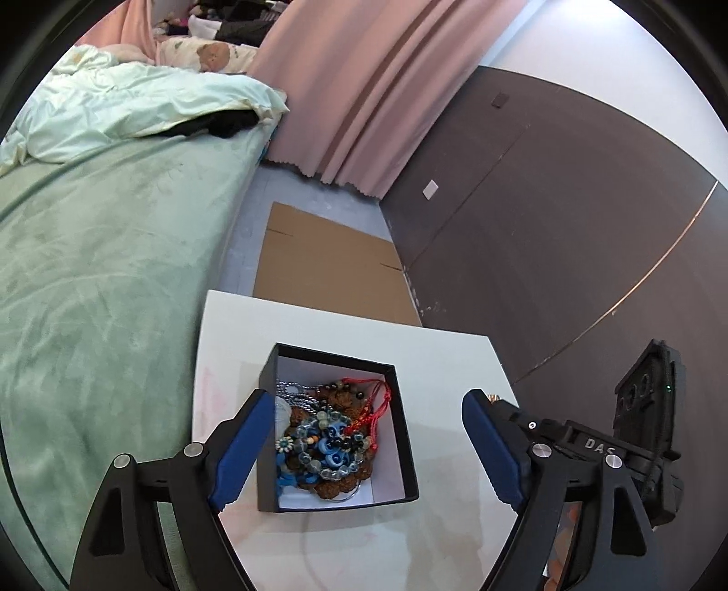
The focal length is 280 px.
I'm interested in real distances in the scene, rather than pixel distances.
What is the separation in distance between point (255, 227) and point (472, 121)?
1144 mm

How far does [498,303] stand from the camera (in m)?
0.844

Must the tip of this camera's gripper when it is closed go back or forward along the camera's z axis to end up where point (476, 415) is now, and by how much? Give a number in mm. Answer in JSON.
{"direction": "back", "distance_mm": 38}

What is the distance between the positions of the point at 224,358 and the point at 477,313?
86.5 centimetres

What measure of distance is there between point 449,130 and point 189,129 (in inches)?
51.76

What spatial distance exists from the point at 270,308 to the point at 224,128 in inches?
19.74

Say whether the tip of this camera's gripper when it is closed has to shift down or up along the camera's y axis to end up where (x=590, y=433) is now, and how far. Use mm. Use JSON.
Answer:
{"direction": "down", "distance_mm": 35}

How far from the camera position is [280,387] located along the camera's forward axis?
0.736ft

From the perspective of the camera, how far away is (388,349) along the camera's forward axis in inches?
13.01

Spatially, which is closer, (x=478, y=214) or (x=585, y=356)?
(x=585, y=356)

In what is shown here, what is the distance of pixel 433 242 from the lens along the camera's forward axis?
1200 millimetres

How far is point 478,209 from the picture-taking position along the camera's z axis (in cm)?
98.7

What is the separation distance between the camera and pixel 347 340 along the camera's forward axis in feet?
1.005

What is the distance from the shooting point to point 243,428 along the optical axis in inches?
3.19

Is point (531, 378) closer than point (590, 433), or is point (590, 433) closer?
point (590, 433)

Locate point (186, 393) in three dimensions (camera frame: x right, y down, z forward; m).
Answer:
(-0.149, 0.064, 0.191)

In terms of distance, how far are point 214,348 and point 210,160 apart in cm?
39.6

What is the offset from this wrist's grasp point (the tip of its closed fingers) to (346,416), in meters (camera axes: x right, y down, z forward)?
(-0.017, 0.051, 0.098)

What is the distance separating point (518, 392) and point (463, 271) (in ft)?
1.637

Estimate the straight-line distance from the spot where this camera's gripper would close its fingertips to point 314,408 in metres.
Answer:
0.095

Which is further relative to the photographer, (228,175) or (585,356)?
(585,356)

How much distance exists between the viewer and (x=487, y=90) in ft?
3.209

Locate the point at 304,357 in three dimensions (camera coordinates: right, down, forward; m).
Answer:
(-0.046, 0.031, 0.204)

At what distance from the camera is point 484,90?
1.000 meters

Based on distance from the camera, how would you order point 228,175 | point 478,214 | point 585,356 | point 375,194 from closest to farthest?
point 228,175 → point 585,356 → point 478,214 → point 375,194

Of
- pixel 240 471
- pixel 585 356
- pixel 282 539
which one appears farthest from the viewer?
pixel 585 356

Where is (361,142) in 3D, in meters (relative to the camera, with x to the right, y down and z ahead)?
(-0.024, -0.943, 1.312)
